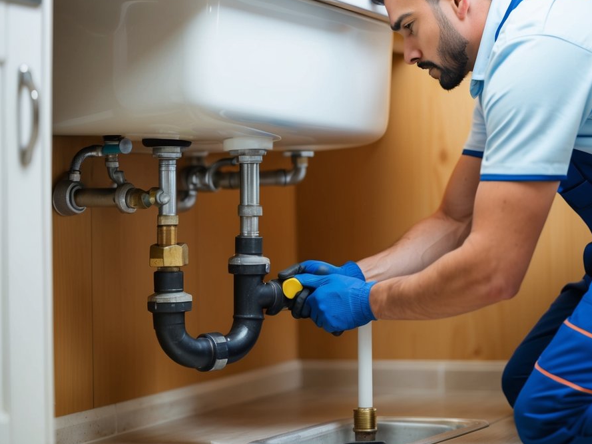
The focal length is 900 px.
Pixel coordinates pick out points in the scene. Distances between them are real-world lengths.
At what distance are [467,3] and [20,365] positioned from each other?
75 centimetres

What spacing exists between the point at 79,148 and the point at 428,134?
0.69 m

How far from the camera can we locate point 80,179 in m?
1.30

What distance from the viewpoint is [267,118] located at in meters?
1.17

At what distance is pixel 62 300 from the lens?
1305 millimetres

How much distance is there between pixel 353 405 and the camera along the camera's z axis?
1.59 m

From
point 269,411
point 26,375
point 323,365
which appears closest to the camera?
point 26,375

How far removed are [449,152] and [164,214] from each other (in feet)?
2.16

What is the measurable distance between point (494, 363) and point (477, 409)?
181mm

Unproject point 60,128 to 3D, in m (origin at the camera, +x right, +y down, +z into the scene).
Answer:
(-0.31, -0.12, 1.20)

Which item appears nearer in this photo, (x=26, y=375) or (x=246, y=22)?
(x=26, y=375)

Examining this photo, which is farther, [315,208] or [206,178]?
[315,208]

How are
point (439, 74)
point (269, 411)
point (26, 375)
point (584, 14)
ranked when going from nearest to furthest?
1. point (26, 375)
2. point (584, 14)
3. point (439, 74)
4. point (269, 411)

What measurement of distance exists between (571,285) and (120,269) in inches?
28.3

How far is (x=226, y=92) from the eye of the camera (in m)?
1.09

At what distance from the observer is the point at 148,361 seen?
1.47m

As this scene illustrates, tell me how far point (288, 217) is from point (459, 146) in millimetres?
387

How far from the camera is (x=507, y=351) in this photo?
1.66 metres

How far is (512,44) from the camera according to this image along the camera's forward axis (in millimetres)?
1068

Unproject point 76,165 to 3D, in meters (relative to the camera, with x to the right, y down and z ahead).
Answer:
(-0.31, -0.08, 1.29)

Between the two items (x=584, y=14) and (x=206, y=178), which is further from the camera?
(x=206, y=178)

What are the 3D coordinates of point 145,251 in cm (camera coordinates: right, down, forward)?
(-24, 5, 146)

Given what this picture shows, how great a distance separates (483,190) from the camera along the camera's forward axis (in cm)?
105
